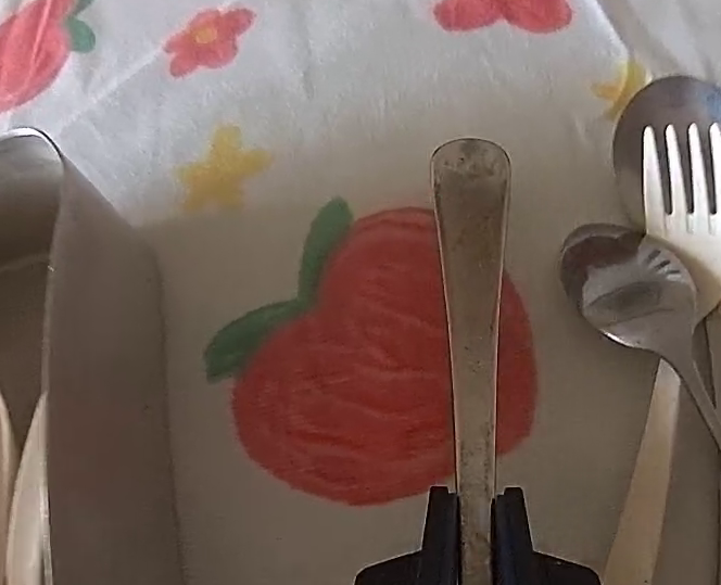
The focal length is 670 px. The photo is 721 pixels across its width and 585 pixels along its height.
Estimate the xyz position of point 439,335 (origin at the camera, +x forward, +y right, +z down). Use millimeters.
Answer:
(164, 19, 11)

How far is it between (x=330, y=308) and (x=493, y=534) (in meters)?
0.08

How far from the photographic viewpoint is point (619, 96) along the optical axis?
183mm

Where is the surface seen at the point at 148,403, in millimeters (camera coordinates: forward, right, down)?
(162, -54, 27)

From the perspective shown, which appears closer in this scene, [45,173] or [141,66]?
[45,173]

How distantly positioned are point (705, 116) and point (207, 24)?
0.18 meters

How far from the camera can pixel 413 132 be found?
192 millimetres

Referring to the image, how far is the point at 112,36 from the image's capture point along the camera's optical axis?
0.815 ft

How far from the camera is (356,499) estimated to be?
151 millimetres

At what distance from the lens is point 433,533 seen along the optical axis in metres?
0.10

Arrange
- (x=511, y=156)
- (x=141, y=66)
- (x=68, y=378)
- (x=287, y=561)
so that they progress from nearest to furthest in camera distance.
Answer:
(x=68, y=378)
(x=287, y=561)
(x=511, y=156)
(x=141, y=66)

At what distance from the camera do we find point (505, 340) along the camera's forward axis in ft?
0.52

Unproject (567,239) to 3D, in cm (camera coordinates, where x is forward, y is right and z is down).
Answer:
(16.6, 5.3, -1.4)

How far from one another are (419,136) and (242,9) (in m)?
0.10

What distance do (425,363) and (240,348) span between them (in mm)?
49

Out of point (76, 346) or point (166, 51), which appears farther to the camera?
point (166, 51)

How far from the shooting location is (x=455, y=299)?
0.480 ft

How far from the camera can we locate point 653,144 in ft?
0.49

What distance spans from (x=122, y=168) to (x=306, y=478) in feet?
0.40

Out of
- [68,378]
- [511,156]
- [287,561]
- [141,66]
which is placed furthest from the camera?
[141,66]

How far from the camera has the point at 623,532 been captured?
133 millimetres

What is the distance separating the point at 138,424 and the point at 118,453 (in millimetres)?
14

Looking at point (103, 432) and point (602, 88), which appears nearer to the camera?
point (103, 432)
